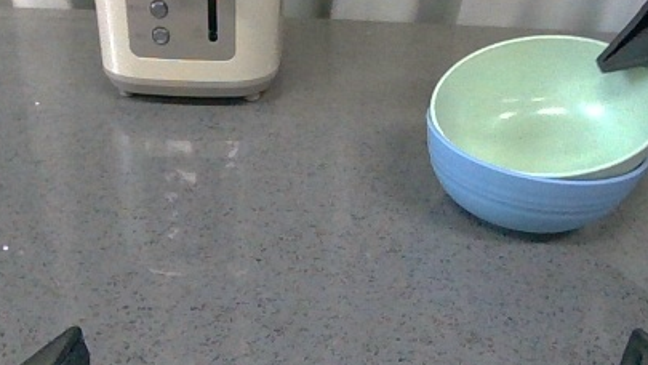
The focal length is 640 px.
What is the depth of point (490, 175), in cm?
35.4
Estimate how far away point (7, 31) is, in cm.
69.8
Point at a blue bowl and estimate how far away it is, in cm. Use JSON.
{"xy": [508, 199], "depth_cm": 35.9}
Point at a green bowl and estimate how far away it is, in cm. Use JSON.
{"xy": [530, 104], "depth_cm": 44.3}
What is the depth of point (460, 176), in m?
0.38
